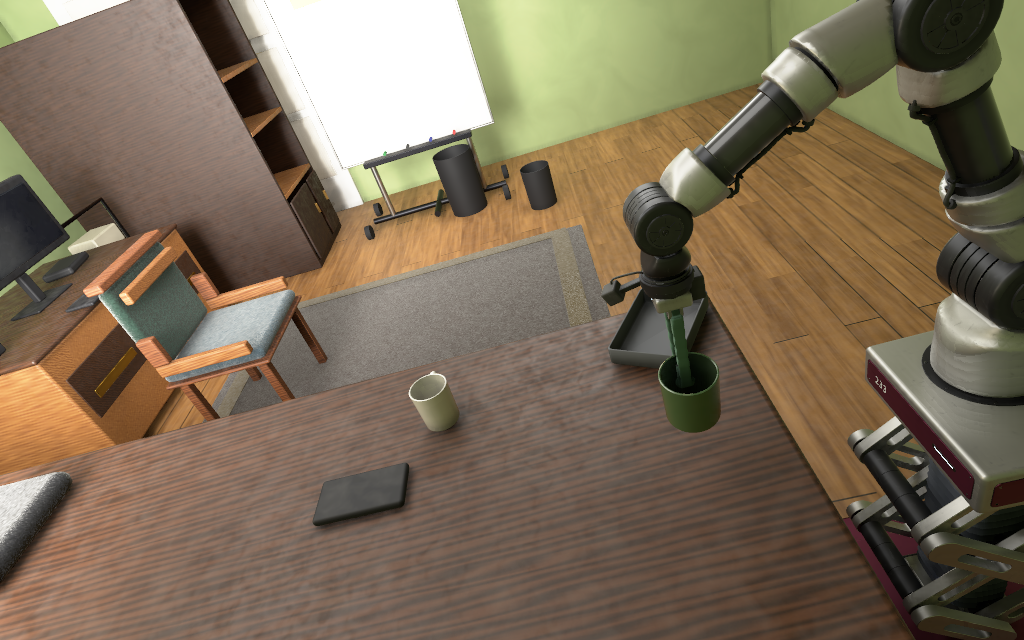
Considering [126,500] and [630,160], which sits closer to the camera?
[126,500]

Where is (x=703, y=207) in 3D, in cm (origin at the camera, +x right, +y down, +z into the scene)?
(22.4, -13.2, 68.8)

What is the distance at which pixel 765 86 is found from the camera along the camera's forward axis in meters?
0.648

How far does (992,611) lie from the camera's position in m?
1.129

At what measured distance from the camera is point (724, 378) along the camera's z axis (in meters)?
1.097

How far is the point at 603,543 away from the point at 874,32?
0.734 m

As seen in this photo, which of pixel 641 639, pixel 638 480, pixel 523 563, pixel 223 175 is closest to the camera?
pixel 641 639

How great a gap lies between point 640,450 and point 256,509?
2.507 ft

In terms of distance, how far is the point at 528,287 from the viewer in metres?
3.254

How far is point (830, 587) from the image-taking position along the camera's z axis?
753 millimetres

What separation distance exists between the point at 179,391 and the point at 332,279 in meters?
1.196

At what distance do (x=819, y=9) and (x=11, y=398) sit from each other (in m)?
5.050

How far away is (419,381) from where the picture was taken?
1210 mm

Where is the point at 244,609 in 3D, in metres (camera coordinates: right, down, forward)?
(-0.449, 0.486, 0.987)

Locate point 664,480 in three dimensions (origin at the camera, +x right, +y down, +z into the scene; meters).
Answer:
(0.247, 0.260, 0.954)

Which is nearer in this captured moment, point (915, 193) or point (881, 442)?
point (881, 442)

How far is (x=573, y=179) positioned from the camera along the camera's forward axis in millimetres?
4343

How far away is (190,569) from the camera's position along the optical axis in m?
1.095

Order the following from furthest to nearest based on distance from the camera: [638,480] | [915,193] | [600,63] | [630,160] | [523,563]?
[600,63] → [630,160] → [915,193] → [638,480] → [523,563]

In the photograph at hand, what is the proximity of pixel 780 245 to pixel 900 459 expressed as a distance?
1.939m

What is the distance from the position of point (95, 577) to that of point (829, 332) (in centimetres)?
244.4

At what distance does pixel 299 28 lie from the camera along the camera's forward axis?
3890mm

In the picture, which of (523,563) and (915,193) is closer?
(523,563)
